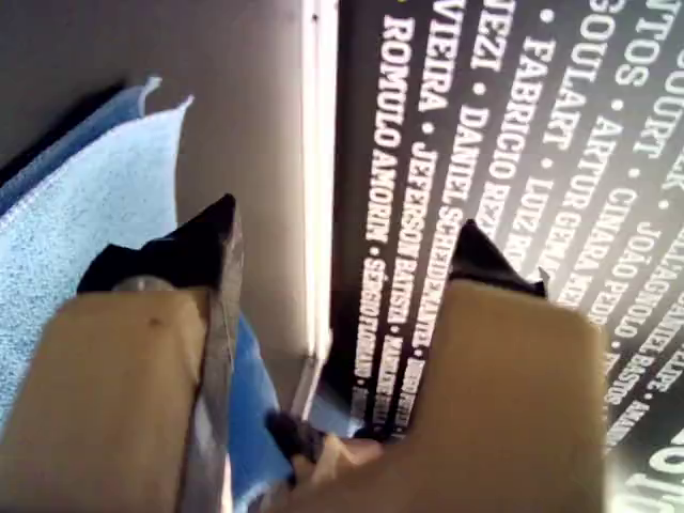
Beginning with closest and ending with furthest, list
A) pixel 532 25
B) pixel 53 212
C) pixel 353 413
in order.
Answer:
pixel 53 212 → pixel 532 25 → pixel 353 413

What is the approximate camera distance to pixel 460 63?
1.775 feet

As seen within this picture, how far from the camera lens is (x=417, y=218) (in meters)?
0.703

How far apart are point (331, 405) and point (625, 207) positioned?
692 mm

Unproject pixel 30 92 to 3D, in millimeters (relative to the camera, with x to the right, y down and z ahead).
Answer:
(-92, -55, 177)

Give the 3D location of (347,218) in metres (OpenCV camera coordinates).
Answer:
(0.036, -0.060, 0.732)

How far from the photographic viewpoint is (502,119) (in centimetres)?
57.6

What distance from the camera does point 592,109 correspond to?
546 mm

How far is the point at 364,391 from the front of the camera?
1060 millimetres

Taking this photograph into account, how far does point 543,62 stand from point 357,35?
17.7 centimetres

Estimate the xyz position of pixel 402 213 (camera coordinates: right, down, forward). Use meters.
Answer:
(0.103, -0.064, 0.703)

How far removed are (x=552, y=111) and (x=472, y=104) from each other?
0.078 meters

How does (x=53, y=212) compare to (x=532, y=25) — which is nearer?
(x=53, y=212)

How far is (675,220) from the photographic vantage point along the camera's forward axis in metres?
0.618

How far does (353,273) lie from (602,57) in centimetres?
42.0

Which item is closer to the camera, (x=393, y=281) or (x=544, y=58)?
(x=544, y=58)

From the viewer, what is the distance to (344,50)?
55.7cm

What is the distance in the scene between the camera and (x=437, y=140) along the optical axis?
2.011ft

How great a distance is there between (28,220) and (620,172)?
59.5 cm

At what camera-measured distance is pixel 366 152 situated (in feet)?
2.121

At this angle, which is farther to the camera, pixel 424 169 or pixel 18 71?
pixel 424 169

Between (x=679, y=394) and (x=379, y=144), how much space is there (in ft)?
2.024

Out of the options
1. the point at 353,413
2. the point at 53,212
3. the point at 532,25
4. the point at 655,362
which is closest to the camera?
the point at 53,212
